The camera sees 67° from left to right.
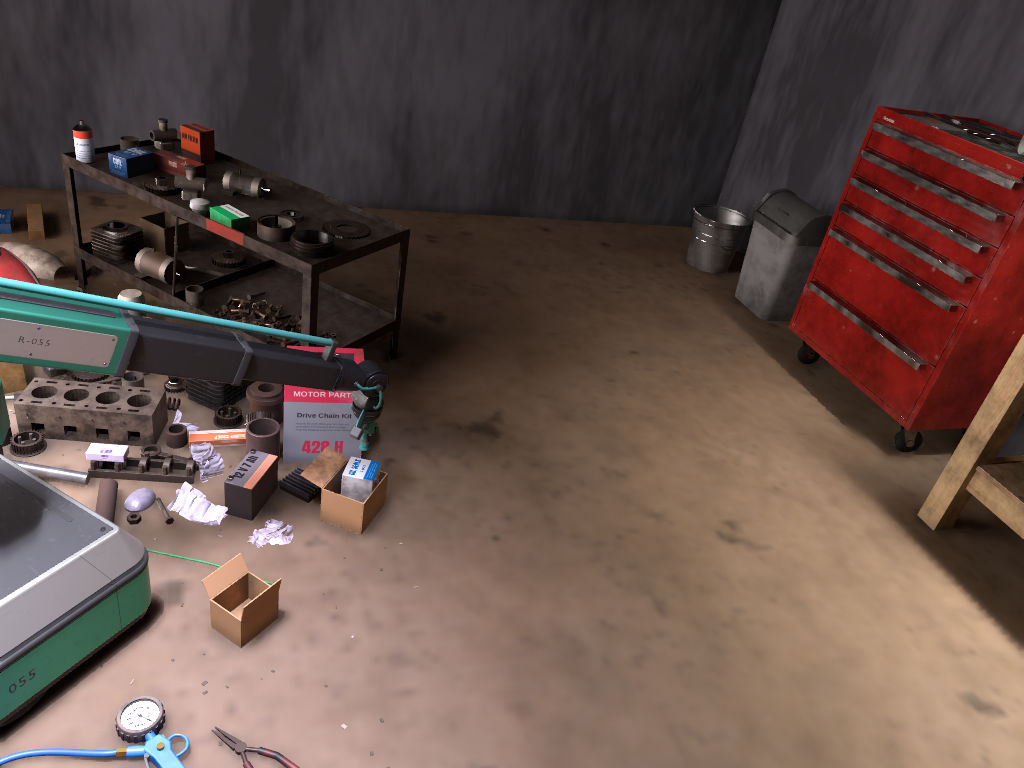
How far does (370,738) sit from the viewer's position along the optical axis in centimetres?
142.6

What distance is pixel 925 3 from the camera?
2945mm

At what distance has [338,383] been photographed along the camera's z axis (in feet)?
5.378

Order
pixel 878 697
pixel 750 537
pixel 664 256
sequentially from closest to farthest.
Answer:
pixel 878 697
pixel 750 537
pixel 664 256

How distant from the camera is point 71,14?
293.6cm

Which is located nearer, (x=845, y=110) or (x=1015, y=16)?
(x=1015, y=16)

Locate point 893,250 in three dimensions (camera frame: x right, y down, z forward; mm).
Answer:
(1244, -435, 2532)

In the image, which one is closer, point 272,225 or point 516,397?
point 272,225

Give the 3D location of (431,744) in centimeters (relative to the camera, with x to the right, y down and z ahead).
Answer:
(-14.9, 66.7, 143.7)

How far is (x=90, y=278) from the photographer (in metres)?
2.674

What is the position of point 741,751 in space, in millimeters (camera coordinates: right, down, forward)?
(454, 727, 1536)

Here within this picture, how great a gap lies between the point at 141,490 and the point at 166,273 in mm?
863

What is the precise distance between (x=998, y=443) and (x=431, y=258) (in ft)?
7.114

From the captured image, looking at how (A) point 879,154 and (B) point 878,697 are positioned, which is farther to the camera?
(A) point 879,154

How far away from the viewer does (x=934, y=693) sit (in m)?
1.747

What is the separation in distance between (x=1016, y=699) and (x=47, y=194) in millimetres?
3697

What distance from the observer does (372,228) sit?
234.3cm

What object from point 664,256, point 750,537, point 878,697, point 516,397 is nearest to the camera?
point 878,697

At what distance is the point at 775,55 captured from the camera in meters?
3.764

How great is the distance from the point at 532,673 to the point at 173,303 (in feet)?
5.169

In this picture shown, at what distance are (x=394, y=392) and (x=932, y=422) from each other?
1722 millimetres

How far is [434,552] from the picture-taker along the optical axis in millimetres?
1852

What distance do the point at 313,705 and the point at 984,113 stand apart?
284.9cm
